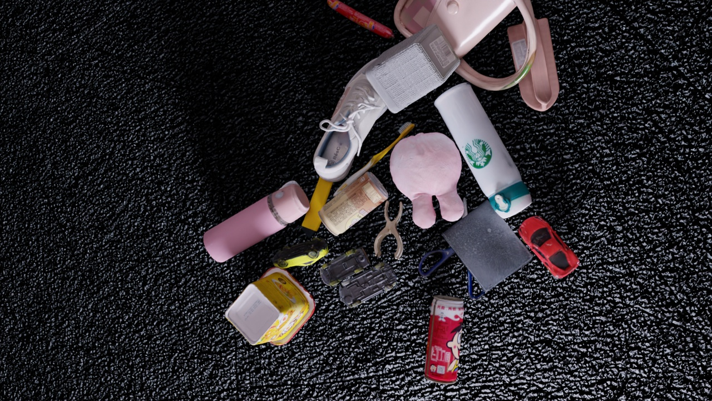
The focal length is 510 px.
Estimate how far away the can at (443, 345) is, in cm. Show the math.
Edge pixels: (448, 296), (440, 383)
Physical span ≈ 14.2 cm
Apparent span = √((448 - 440)² + (383 - 296)²) = 87 px
Distance = focal length × physical span / apparent span = 510 × 14.2 / 87 = 83.2 cm
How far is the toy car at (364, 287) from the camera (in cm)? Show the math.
Edge pixels: (340, 299), (394, 272)
Physical span ≈ 10.5 cm
Apparent span = √((394 - 340)² + (299 - 272)²) = 60 px
Distance = focal length × physical span / apparent span = 510 × 10.5 / 60 = 89.2 cm
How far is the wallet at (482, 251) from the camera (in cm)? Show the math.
Edge pixels: (465, 216), (510, 275)
Physical span ≈ 12.1 cm
Apparent span = √((510 - 465)² + (275 - 216)²) = 74 px
Distance = focal length × physical span / apparent span = 510 × 12.1 / 74 = 83.4 cm
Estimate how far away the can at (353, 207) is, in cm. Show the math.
Edge pixels: (324, 224), (380, 182)
Physical span ≈ 12.3 cm
Apparent span = √((380 - 324)² + (224 - 182)²) = 70 px
Distance = focal length × physical span / apparent span = 510 × 12.3 / 70 = 89.6 cm
